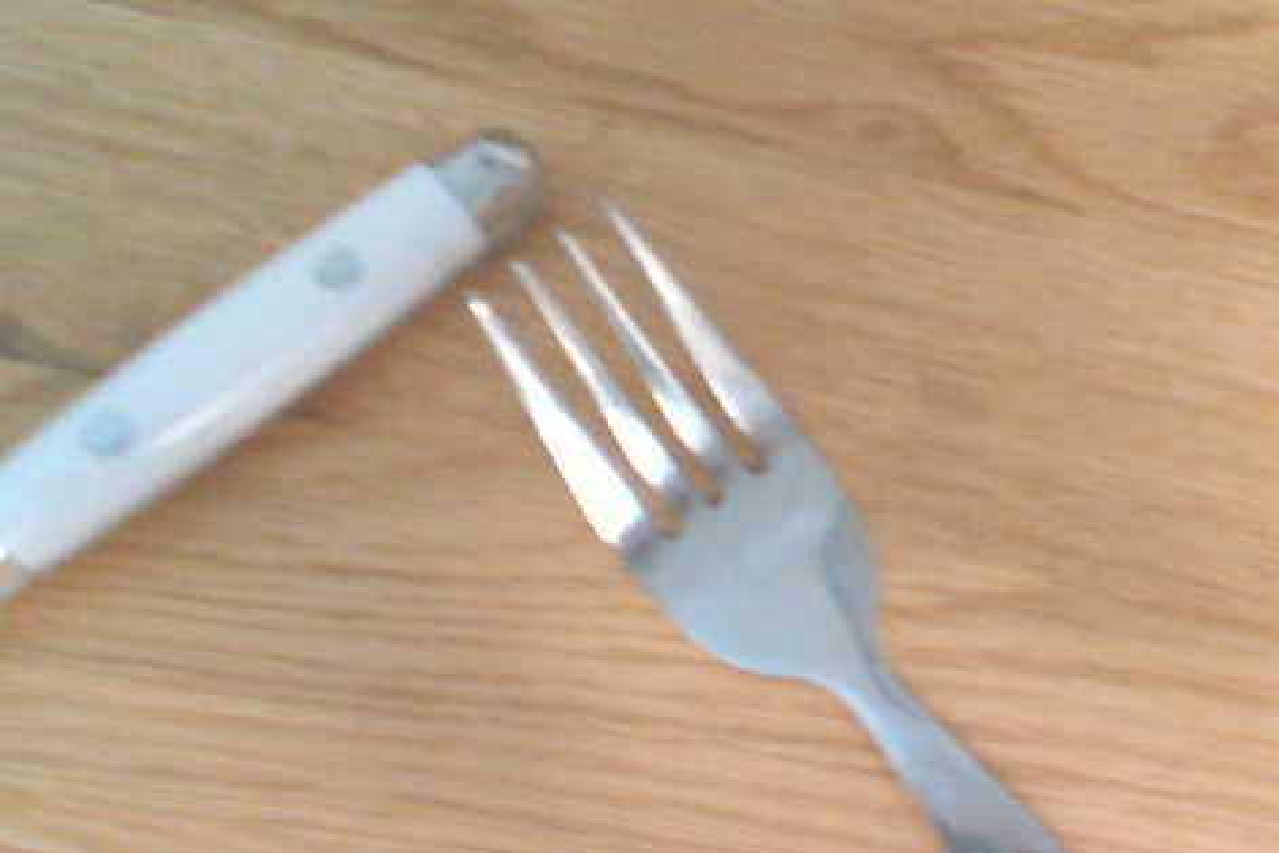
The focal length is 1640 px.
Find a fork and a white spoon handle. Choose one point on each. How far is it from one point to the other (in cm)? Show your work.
Fork: at (791, 579), depth ≈ 20.6 cm
White spoon handle: at (232, 362), depth ≈ 19.3 cm
Offset across the image ≈ 7.0 cm
Depth offset = 20.6 - 19.3 = 1.3 cm
Straight-line distance = √(offset across the image² + depth offset²) = √(7.0² + 1.3²) = 7.1 cm
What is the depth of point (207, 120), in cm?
21.6
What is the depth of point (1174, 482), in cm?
21.5
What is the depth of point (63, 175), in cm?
21.3
